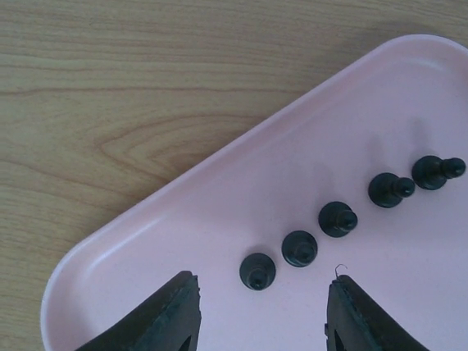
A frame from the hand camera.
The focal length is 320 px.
- The pink rounded plastic tray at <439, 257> - right of the hand or not?
= yes
- The black pawn at <432, 170> - right of the hand or not?
= yes
- in gripper frame, up/down to the black pawn at <432, 170> (meters)?
= 0.015 up
- Give the along-axis distance from the fingertip plane to the pink rounded plastic tray. Measure in meters.
= 0.044
- What's the along-axis gap between the gripper tips and the black pawn at <432, 170> (meters)?
= 0.054
